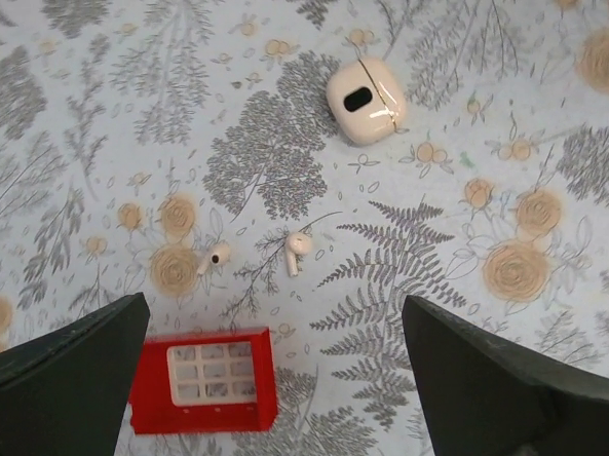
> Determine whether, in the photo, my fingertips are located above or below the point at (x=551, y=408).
Above.
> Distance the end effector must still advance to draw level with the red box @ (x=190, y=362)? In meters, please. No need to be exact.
0.07 m.
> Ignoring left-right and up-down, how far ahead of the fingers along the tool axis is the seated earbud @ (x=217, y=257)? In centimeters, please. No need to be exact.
12 cm.
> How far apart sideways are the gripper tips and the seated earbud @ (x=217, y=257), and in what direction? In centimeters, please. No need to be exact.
4 cm left.
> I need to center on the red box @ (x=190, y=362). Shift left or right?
Left.
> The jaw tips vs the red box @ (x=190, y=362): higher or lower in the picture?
Higher.
